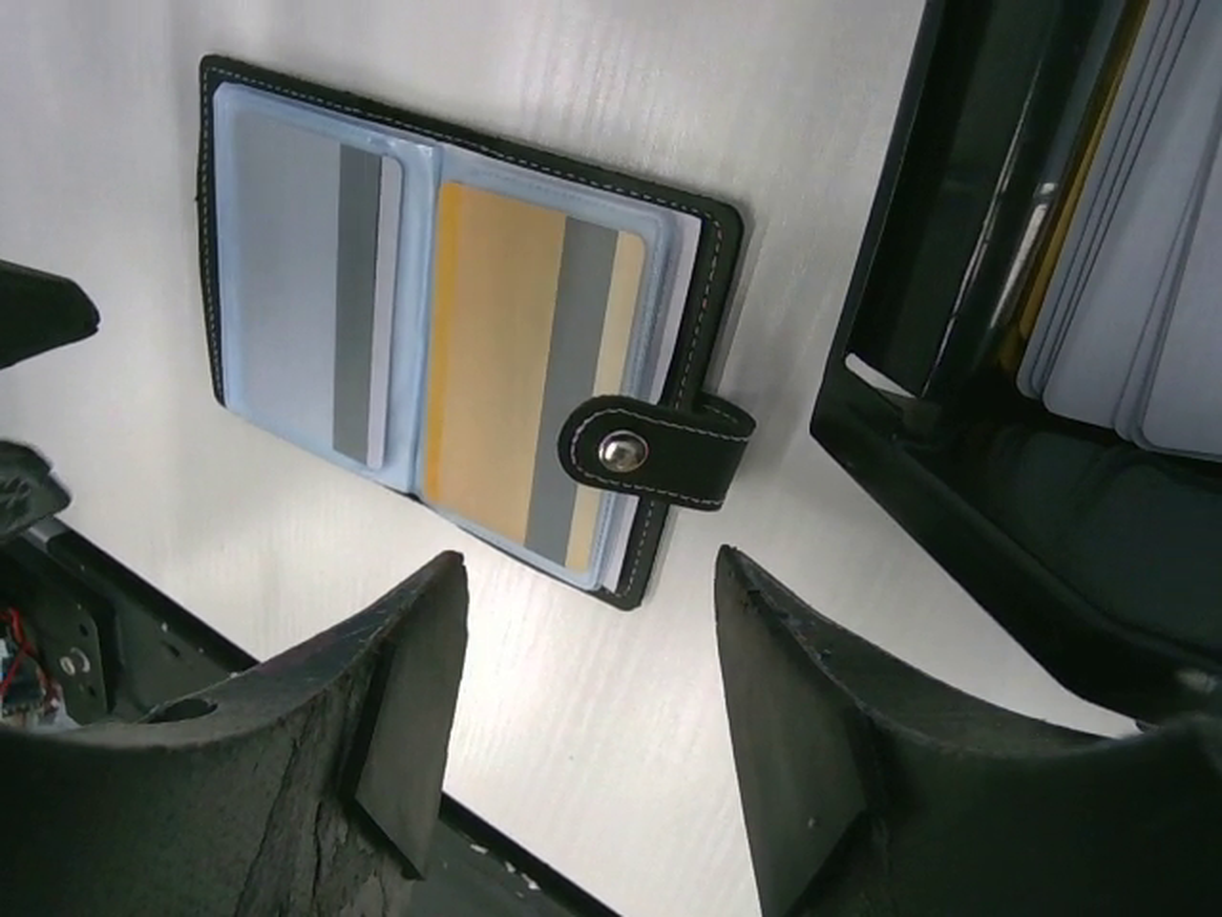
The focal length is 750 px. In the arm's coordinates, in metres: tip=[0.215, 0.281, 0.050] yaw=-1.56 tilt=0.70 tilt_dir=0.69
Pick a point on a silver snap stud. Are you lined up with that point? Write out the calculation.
Silver snap stud: at (621, 449)
Going straight down, the gripper lands at: (659, 509)
Error right in the picture ≈ 0.000 m
Error up in the picture ≈ 0.021 m
Picture right, in the arm's axes = (cos(yaw), sin(yaw)) = (cos(-1.56), sin(-1.56)) = (0.011, -1.000)
Picture up, in the arm's axes = (-sin(yaw), cos(yaw)) = (1.000, 0.011)
Move = error right × picture right + error up × picture up = 0.000 × (0.011, -1.000) + 0.021 × (1.000, 0.011) = (0.021, 0.000) m
New position = tip + move = (0.215, 0.281) + (0.021, 0.000) = (0.236, 0.281) m
Distance to move = √(0.021² + 0.000²) = 0.021 m
Lined up (within 0.02 m)? 0.021 ≥ 0.02, so no
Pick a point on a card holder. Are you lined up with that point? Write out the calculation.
Card holder: at (461, 314)
Going straight down, the gripper lands at: (659, 509)
Error right in the picture ≈ -0.051 m
Error up in the picture ≈ 0.043 m
Picture right, in the arm's axes = (cos(yaw), sin(yaw)) = (cos(-1.56), sin(-1.56)) = (0.011, -1.000)
Picture up, in the arm's axes = (-sin(yaw), cos(yaw)) = (1.000, 0.011)
Move = error right × picture right + error up × picture up = -0.051 × (0.011, -1.000) + 0.043 × (1.000, 0.011) = (0.042, 0.051) m
New position = tip + move = (0.215, 0.281) + (0.042, 0.051) = (0.257, 0.332) m
Distance to move = √(0.042² + 0.051²) = 0.066 m
Lined up (within 0.02 m)? 0.066 ≥ 0.02, so no
